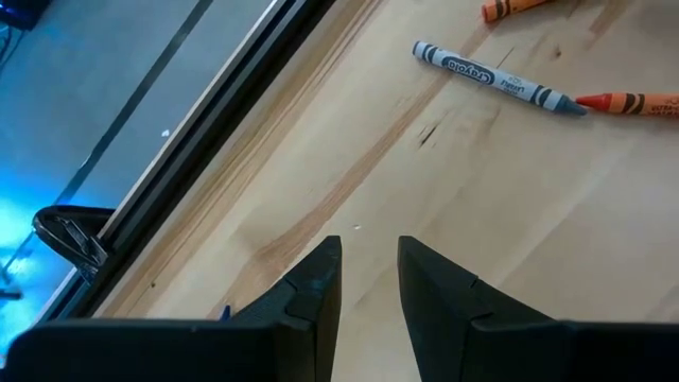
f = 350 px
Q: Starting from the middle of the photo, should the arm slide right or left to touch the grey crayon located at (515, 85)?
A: right
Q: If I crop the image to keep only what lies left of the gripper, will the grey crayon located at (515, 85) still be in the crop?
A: no
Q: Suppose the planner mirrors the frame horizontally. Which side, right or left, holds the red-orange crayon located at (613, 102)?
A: left
